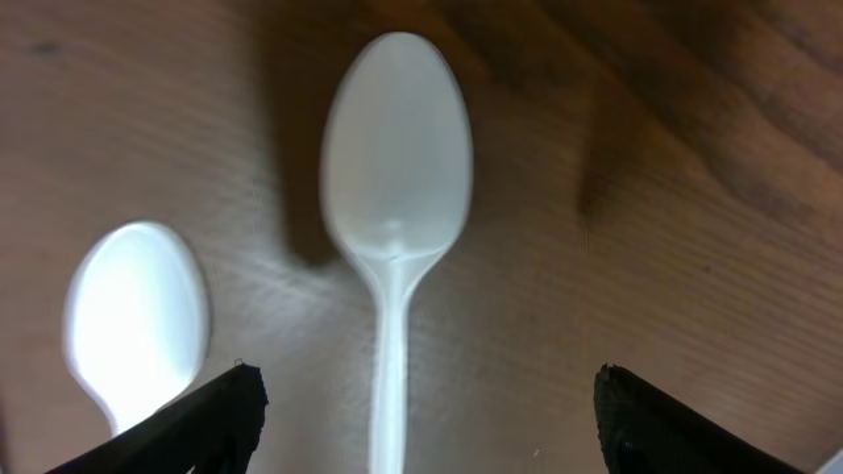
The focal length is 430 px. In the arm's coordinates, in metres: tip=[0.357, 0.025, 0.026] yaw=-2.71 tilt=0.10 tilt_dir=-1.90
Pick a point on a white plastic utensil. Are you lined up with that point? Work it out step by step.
White plastic utensil: pixel (136, 311)
Going straight down, the gripper lands at: (413, 305)
Gap right in the picture ≈ -0.081 m
Gap up in the picture ≈ 0.000 m
Picture right, in the arm's axes = (cos(yaw), sin(yaw)) = (cos(-2.71), sin(-2.71)) = (-0.908, -0.418)
Picture up, in the arm's axes = (-sin(yaw), cos(yaw)) = (0.418, -0.908)
Move = gap right * picture right + gap up * picture up = -0.081 * (-0.908, -0.418) + 0.000 * (0.418, -0.908) = (0.074, 0.034) m
Target = tip + move = (0.357, 0.025) + (0.074, 0.034) = (0.431, 0.059) m
Length of the move = sqrt(0.074^2 + 0.034^2) = 0.081 m
Lined up (within 0.02 m)? 0.081 >= 0.02, so no
